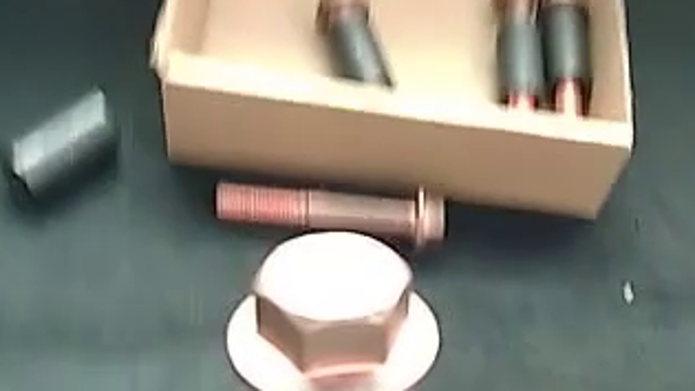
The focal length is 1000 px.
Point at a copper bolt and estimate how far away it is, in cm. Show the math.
Position in the image: (413, 222)
Opposite edges: (216, 210), (445, 220)
Size in the image = sqrt((445 - 216)^2 + (220 - 210)^2) = 229 px
Physical size ≈ 7.3 cm
Depth = focal length * physical size / size in the image = 1000 * 7.3 / 229 = 31.9 cm
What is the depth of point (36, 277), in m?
0.293
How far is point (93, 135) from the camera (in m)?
0.312
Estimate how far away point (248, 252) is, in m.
0.318
